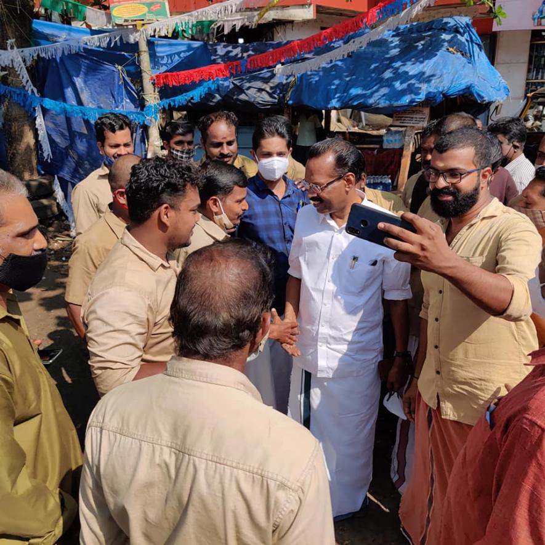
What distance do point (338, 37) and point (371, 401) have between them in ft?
17.0

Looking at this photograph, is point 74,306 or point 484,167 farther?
point 74,306

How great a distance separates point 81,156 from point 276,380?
6.10 m

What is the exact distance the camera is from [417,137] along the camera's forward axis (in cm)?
859

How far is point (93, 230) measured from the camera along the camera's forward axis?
8.95ft

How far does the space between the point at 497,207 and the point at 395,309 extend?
2.55ft

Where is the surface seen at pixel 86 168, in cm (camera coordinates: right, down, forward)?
(-318, -178, 766)

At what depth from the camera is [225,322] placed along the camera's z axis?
3.84ft

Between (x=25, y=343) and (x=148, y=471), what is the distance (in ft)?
2.85

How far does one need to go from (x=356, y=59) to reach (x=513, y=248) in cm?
761

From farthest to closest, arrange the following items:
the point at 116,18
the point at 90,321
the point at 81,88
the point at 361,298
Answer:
the point at 81,88
the point at 116,18
the point at 361,298
the point at 90,321

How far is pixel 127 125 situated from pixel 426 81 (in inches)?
206

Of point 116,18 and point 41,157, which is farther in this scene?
point 41,157

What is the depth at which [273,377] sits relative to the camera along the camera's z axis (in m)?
3.17

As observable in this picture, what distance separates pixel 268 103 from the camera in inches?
354

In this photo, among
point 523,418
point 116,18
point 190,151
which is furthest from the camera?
point 116,18

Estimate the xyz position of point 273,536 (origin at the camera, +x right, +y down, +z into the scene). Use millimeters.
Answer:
(3, 624, 1058)

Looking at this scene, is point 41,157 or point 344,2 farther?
point 344,2

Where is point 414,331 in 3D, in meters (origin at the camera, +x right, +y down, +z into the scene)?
(0.88, 0.37, 2.77)

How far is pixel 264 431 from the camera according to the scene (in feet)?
3.46

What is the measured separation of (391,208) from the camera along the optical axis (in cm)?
320

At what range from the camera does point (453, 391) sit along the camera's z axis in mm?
1972

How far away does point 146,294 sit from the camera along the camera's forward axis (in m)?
1.81
